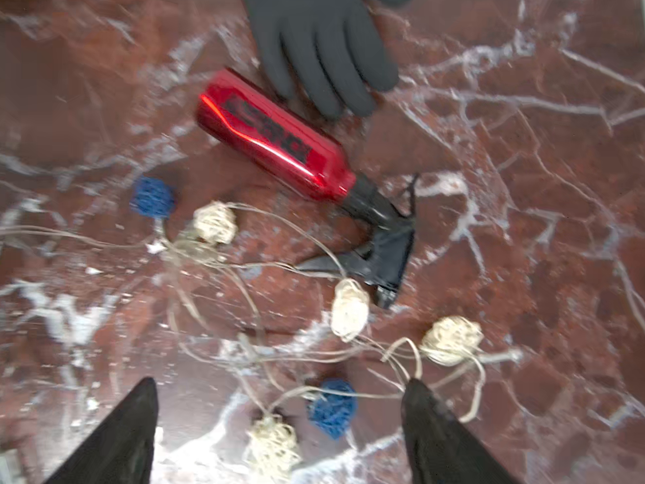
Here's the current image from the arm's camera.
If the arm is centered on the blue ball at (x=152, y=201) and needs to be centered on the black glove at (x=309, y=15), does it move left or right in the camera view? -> Right
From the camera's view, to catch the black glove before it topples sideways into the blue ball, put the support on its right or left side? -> Left
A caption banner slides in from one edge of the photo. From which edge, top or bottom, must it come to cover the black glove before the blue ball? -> Top
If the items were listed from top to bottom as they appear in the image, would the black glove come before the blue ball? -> Yes
